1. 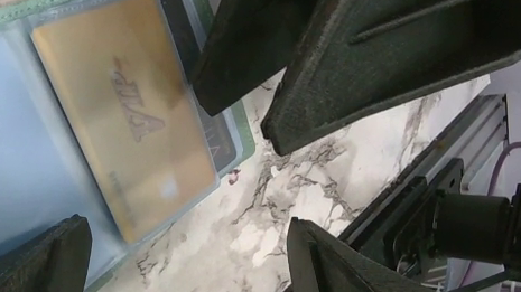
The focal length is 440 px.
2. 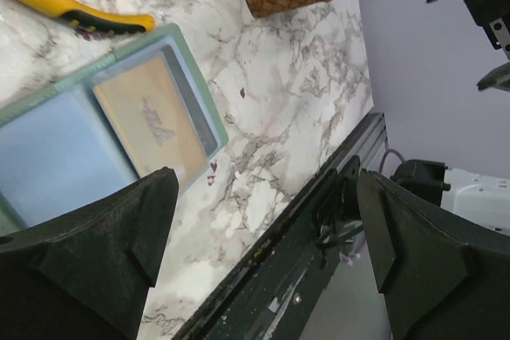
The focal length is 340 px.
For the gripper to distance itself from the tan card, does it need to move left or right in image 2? right
